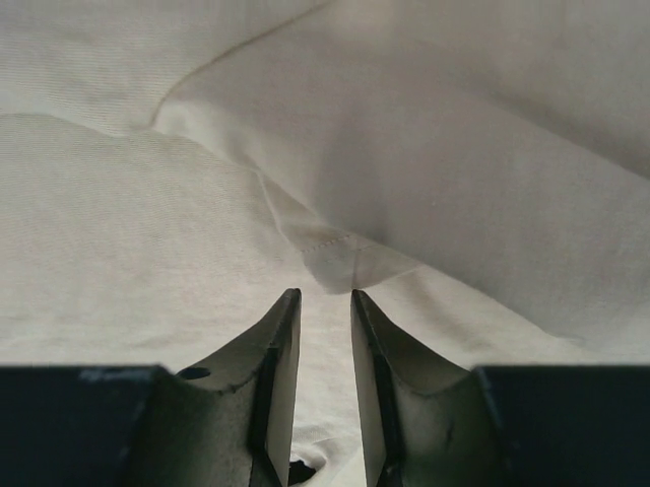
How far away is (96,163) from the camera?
0.481 ft

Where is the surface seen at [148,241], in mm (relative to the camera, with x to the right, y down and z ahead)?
(-76, -2, 167)

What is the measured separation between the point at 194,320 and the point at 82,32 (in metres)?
0.127

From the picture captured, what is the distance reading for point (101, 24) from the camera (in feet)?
0.355

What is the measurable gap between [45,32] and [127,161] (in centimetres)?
4.5

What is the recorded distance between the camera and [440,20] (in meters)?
0.108

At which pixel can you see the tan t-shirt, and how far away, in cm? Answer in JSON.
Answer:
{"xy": [153, 203], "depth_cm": 15.5}

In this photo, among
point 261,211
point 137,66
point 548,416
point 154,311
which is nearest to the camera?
point 548,416

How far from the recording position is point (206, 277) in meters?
0.175

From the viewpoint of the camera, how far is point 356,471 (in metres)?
0.265

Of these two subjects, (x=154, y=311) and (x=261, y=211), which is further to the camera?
(x=154, y=311)

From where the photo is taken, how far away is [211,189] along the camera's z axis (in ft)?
0.486

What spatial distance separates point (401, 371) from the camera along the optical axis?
0.074m

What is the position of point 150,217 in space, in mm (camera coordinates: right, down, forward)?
(-71, -12, 159)

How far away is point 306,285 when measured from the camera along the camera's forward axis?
0.562 ft

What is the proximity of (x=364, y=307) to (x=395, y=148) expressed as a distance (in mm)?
48

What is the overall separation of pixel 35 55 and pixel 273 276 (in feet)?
0.353

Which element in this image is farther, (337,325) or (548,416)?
(337,325)
